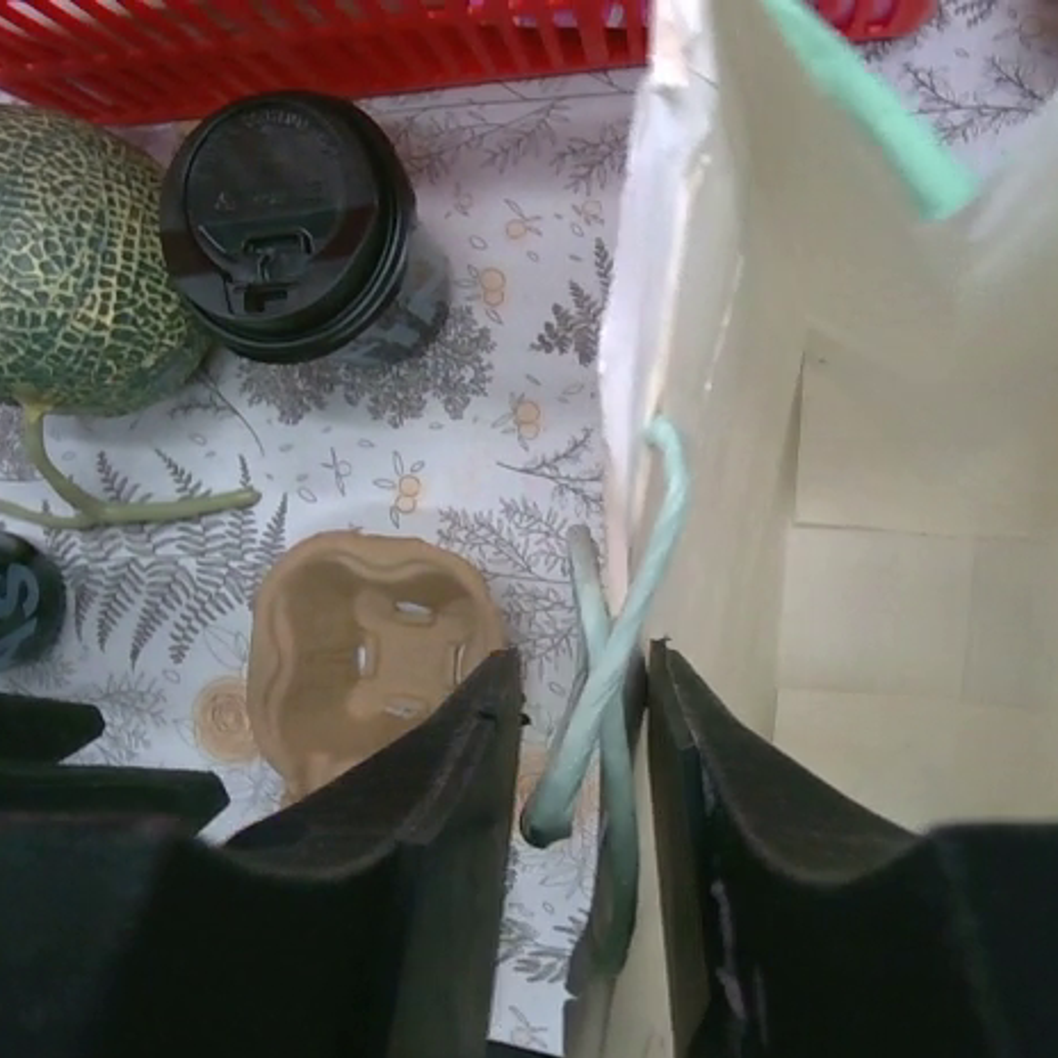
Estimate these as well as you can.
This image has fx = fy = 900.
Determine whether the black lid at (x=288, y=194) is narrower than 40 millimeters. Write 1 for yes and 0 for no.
0
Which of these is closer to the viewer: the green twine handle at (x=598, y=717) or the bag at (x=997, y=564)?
green twine handle
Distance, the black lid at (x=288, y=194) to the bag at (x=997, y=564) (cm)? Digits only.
28.5
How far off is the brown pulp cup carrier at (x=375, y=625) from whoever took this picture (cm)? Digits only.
39.1
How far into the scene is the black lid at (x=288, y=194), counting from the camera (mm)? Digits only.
294
